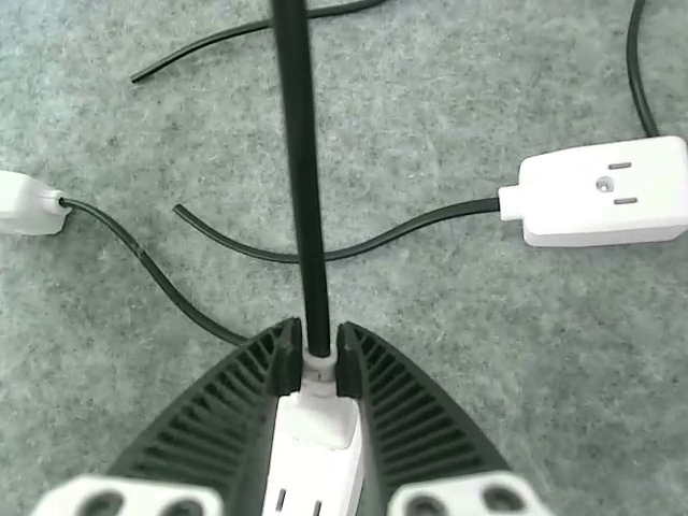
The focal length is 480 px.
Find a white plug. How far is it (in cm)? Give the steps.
Pixel: (619, 192)
Endpoints: (591, 147), (598, 244)
Span in pixels = √((598 − 591)² + (244 − 147)²) = 97 px
True span ≈ 3.2 cm
Distance from the camera = focal length × true span / span in pixels = 480 × 3.2 / 97 = 15.8 cm
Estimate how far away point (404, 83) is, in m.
0.206
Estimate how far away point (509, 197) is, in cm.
16.9
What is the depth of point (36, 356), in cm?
20.4
